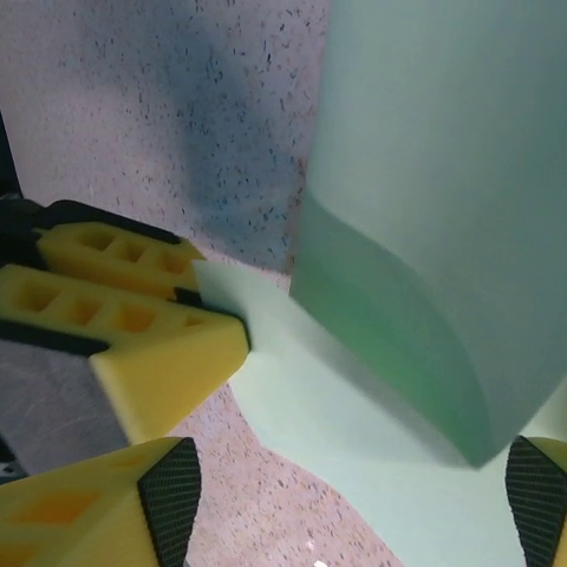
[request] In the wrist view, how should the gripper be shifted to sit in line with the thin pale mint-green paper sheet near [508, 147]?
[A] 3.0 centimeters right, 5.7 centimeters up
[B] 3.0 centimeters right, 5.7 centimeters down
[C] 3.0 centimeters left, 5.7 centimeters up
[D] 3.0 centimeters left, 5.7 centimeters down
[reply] [A]
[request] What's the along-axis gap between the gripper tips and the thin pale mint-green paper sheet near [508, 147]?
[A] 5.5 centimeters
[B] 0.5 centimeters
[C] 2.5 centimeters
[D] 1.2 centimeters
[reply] [C]
